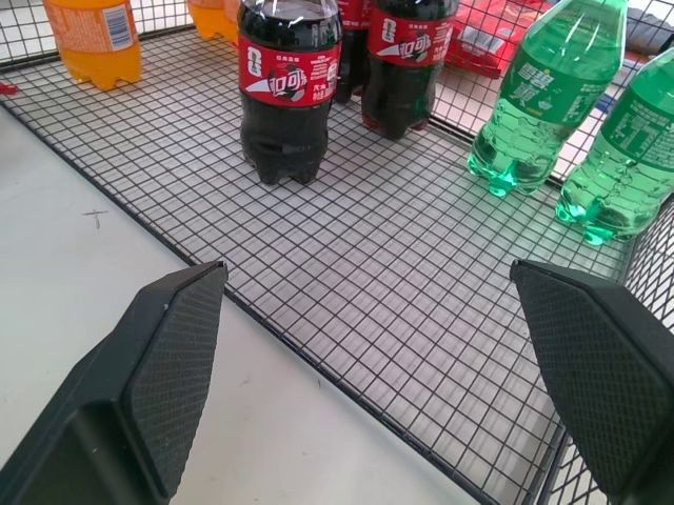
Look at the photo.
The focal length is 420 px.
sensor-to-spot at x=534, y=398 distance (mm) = 212
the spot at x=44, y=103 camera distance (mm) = 339
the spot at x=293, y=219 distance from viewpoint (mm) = 284
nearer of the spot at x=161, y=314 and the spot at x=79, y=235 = spot at x=161, y=314
